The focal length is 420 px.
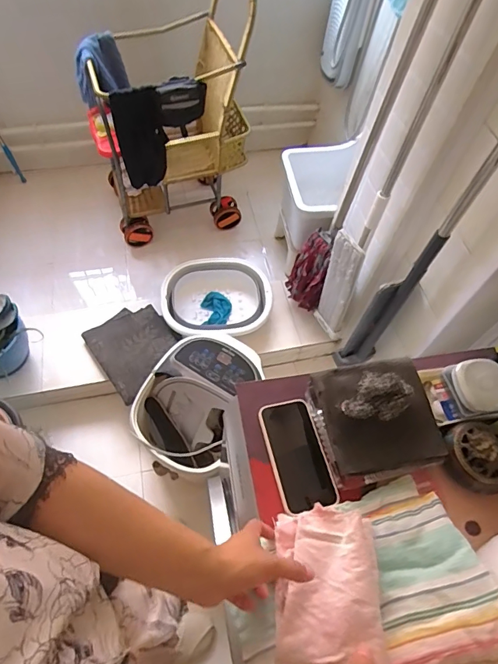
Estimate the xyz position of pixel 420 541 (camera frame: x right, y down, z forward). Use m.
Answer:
(0.194, 0.238, 0.507)

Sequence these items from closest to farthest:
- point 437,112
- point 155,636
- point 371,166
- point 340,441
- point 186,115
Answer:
1. point 155,636
2. point 340,441
3. point 437,112
4. point 371,166
5. point 186,115

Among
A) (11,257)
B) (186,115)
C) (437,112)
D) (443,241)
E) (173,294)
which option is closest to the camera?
(437,112)

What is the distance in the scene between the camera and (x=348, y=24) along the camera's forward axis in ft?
4.149

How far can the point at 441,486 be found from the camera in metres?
0.608

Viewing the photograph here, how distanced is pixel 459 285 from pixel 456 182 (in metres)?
0.221

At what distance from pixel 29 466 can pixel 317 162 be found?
1443mm

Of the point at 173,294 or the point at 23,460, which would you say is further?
the point at 173,294

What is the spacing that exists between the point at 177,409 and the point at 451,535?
0.815 meters

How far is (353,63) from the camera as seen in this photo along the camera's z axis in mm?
1382

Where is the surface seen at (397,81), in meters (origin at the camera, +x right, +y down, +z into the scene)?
(0.306, -0.519, 0.860)

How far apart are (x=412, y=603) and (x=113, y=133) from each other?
1.262 m

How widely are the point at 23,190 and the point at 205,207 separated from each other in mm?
714

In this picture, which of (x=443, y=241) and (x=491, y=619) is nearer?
(x=491, y=619)

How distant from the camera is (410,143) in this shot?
876 millimetres

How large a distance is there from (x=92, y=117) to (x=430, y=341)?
3.776 feet

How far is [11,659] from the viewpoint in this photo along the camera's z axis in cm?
22.7

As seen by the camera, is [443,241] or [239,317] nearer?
[443,241]

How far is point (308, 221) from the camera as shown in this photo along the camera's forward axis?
1416mm

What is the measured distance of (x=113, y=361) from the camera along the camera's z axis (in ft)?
4.461

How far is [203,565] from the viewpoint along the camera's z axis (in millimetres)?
398

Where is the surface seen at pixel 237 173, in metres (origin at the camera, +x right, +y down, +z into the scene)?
(-0.056, -0.733, 1.923)

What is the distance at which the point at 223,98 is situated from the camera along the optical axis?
1.250m
